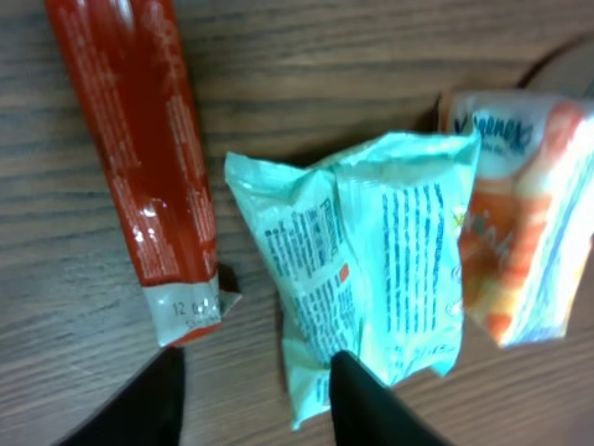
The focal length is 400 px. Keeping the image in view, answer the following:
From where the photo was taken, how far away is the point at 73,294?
0.129 metres

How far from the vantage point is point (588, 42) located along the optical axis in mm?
156

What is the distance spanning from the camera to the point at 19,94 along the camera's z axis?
99mm

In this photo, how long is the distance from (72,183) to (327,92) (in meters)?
0.084

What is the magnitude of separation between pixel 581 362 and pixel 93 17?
0.316m

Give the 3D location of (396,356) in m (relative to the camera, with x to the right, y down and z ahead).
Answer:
(0.037, 0.050, 0.155)

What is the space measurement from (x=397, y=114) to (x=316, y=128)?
30 mm

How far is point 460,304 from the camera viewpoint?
142 millimetres

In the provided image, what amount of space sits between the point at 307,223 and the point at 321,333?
0.044 meters

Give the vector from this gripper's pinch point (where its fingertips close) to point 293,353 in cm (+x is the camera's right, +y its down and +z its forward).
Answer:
(0.8, 1.6, 6.0)

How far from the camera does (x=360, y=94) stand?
0.442ft

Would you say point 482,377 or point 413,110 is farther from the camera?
point 482,377

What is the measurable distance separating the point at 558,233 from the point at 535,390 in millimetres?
192

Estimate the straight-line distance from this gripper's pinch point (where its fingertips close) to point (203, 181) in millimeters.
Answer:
54

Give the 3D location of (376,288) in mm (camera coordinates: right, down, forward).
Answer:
(26, 21, 135)

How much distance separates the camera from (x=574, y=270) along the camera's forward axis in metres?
0.129

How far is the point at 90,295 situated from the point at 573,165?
14.8 centimetres

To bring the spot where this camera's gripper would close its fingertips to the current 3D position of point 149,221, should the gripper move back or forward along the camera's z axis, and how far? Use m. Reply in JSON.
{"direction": "forward", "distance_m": 0.018}

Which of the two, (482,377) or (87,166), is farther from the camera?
(482,377)

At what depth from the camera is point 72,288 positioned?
0.128 m

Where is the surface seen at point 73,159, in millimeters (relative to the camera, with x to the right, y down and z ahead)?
(-65, -19, 111)

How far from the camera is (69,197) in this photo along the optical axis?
0.115m

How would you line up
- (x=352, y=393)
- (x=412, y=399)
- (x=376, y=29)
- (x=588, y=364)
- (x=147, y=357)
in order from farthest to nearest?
(x=588, y=364) > (x=412, y=399) > (x=147, y=357) > (x=376, y=29) > (x=352, y=393)

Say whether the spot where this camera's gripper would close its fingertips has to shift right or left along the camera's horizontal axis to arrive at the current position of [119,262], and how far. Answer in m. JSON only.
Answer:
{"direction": "left", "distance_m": 0.050}

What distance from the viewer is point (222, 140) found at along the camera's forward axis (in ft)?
0.409

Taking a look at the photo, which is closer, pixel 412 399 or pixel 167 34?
pixel 167 34

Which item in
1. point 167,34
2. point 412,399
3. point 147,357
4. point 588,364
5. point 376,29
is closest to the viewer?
point 167,34
